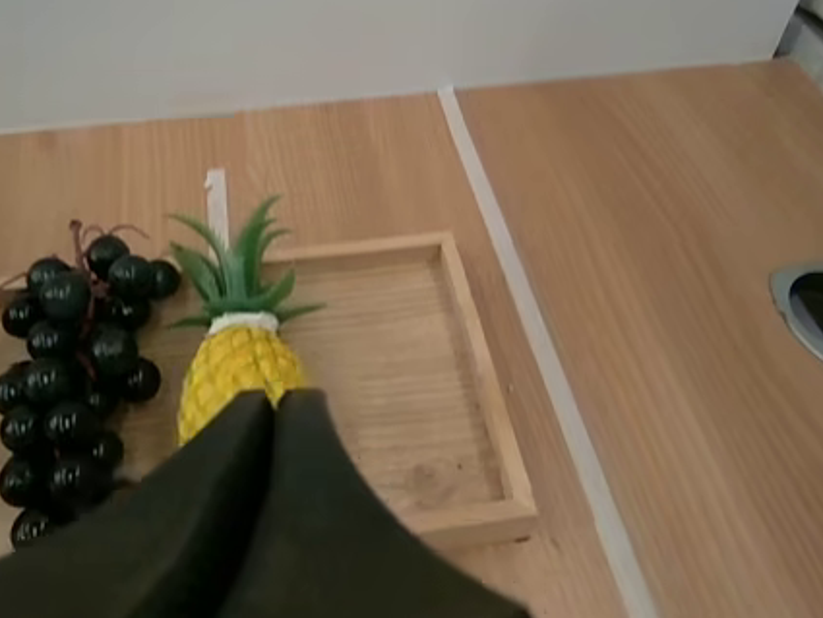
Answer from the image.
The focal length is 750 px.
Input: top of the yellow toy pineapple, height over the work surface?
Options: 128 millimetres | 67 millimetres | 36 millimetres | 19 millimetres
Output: 67 millimetres
